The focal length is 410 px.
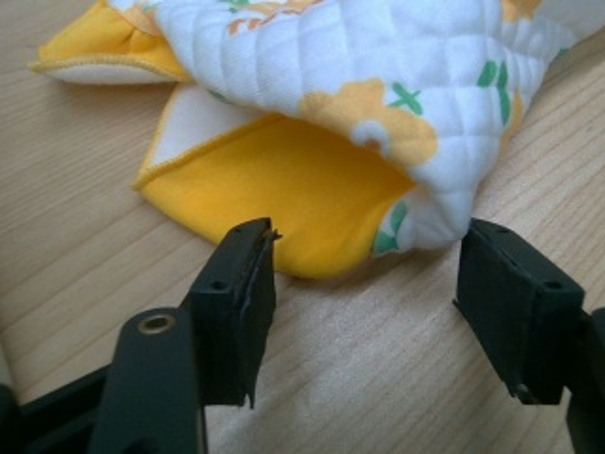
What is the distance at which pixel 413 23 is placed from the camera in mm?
77

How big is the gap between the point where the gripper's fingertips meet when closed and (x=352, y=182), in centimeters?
2.1

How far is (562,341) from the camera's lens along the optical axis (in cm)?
6.6

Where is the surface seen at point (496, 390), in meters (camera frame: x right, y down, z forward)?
(0.048, 0.040, 0.098)

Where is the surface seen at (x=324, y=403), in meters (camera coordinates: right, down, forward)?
(0.006, 0.044, 0.102)

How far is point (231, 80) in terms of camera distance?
0.340ft

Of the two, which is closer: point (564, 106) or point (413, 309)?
point (413, 309)

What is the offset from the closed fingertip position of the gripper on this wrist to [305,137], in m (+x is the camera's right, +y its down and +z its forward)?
(-0.015, -0.033, 0.005)

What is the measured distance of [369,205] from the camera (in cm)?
11.1

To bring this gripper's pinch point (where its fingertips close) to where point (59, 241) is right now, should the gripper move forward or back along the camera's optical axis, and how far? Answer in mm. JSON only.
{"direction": "forward", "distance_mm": 19}

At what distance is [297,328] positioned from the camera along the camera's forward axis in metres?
0.111

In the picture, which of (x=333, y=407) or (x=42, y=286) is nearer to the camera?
(x=333, y=407)

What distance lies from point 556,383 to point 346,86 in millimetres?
71

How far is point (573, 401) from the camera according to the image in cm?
6.5

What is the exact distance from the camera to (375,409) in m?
0.099

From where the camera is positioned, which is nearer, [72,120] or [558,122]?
[558,122]

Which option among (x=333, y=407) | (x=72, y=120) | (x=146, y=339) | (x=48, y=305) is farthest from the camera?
(x=72, y=120)

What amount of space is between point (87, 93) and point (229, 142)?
78mm

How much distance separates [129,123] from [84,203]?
0.111 ft

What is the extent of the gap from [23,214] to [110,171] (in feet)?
0.098

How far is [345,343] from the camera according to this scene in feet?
0.353

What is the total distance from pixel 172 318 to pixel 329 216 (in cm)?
5.2

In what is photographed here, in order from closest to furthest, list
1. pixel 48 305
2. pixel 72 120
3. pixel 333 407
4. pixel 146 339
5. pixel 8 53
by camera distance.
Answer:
pixel 146 339 < pixel 333 407 < pixel 48 305 < pixel 72 120 < pixel 8 53

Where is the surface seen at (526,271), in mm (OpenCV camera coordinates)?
(38, 8, 68)

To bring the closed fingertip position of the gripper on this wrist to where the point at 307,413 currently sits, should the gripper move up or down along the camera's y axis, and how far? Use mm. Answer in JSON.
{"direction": "down", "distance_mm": 38}

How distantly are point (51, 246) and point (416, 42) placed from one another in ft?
0.395

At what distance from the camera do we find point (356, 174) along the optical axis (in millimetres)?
117
